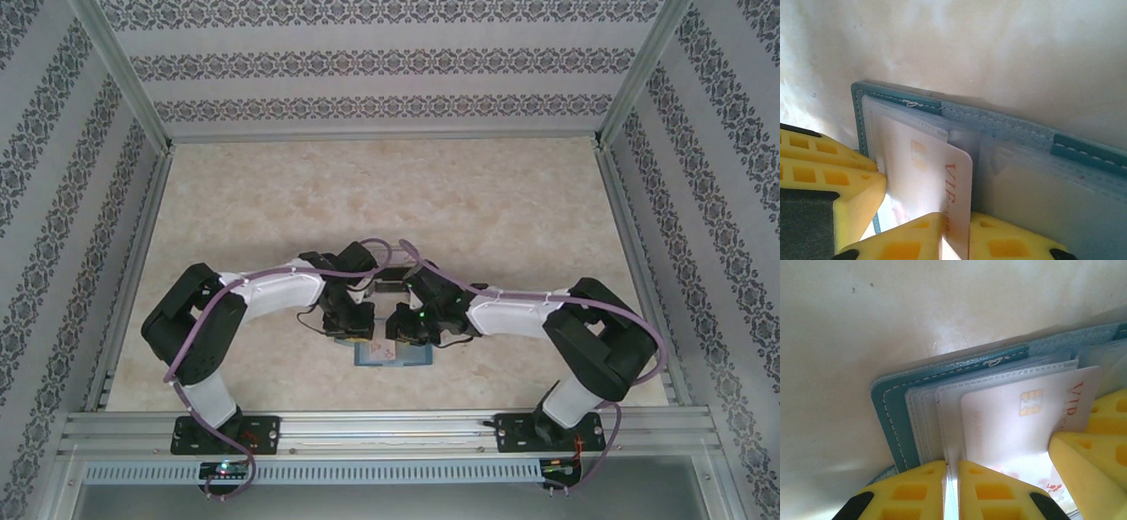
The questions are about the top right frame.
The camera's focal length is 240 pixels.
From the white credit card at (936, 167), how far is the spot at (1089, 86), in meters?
The distance is about 0.055 m.
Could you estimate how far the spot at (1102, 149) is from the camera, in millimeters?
Roughly 62 mm.
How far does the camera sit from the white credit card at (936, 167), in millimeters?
The depth is 88 mm.
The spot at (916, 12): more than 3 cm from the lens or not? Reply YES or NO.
YES
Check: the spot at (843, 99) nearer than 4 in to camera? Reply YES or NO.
NO
